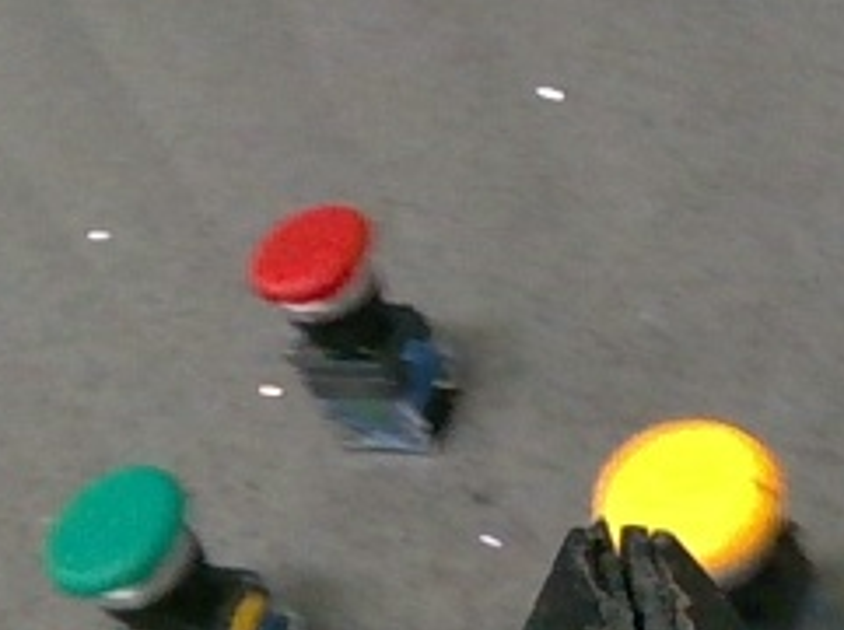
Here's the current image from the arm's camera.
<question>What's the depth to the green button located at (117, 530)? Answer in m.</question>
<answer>That's 0.348 m.</answer>
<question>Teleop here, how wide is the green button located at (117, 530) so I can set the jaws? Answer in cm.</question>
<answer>Around 3.8 cm, I'd say.</answer>
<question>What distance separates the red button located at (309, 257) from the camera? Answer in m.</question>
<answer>Roughly 0.406 m from the viewpoint.</answer>
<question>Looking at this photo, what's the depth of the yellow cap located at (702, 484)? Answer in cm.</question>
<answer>I'd estimate 29.4 cm.</answer>
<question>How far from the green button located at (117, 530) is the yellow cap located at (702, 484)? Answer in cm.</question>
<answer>Approximately 14.8 cm.</answer>
